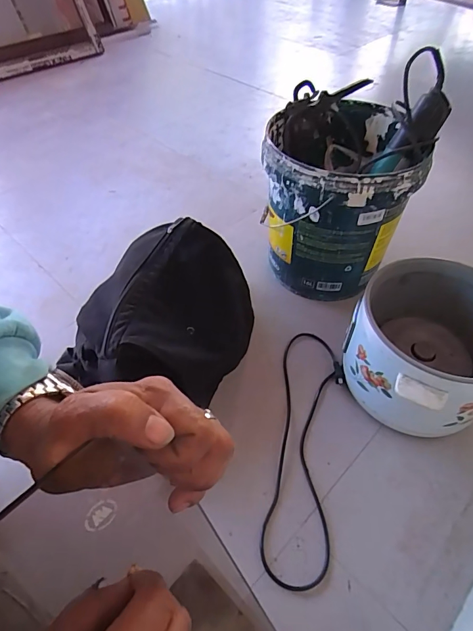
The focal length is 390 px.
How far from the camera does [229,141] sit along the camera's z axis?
1.311 metres

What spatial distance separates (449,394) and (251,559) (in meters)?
0.360

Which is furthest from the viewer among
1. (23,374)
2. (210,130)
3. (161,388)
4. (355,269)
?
(210,130)

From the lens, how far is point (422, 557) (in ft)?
1.837

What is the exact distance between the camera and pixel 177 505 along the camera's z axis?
26.0cm

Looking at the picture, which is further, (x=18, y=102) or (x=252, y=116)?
(x=18, y=102)

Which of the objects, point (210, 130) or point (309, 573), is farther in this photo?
point (210, 130)

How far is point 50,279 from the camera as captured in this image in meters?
0.939

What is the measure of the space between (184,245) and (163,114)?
964 mm

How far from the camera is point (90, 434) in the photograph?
20.7 cm

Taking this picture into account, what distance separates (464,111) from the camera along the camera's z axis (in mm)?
1411

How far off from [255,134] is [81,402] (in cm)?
132.3

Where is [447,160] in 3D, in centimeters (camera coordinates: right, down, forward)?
(62.5, -45.8, 116.7)

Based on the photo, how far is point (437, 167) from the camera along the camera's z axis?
112.9 cm

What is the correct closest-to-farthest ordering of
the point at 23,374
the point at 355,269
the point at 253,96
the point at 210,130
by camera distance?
the point at 23,374, the point at 355,269, the point at 210,130, the point at 253,96

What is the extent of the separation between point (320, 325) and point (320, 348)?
5.7 centimetres

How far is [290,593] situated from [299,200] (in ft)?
1.986

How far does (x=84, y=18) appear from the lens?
177.8 cm

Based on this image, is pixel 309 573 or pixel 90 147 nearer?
pixel 309 573

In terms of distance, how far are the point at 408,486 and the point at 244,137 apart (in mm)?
1175

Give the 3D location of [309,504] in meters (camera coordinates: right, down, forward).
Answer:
(0.113, 0.293, 0.611)

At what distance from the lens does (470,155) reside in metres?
1.220

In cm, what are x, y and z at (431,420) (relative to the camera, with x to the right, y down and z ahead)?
(30.2, 16.2, 61.0)
